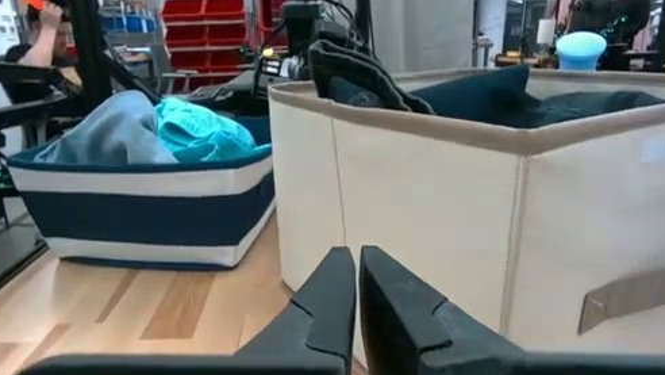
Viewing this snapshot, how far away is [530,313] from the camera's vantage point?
0.716 ft

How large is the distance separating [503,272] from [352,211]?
105 mm

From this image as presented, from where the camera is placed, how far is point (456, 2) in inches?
96.01

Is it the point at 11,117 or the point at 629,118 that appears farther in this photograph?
the point at 11,117

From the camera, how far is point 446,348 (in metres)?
0.06

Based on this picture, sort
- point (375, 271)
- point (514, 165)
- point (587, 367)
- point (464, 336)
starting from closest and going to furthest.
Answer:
point (587, 367) < point (464, 336) < point (375, 271) < point (514, 165)

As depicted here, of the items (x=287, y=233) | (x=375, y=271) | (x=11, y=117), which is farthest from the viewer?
(x=11, y=117)

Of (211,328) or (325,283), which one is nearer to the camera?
(325,283)

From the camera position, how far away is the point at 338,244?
30.5 centimetres

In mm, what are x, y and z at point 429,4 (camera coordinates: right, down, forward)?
(523, -993, 2410)

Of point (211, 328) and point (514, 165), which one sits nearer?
point (514, 165)

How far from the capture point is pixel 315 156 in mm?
299

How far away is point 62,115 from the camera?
2.588 feet

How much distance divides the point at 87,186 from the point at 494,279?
42.1cm

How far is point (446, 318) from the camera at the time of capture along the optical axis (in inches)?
2.70

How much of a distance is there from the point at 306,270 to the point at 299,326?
30.1cm

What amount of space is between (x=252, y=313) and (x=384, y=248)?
0.22 m

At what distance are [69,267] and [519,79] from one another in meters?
0.55

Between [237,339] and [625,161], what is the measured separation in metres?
0.33

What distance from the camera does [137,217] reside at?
466mm

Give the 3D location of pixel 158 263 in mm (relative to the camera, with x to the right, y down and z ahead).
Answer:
(-205, 89, 503)

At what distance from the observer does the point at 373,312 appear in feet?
0.27

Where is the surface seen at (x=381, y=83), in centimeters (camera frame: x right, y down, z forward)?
(3.1, -6.5, 27.6)
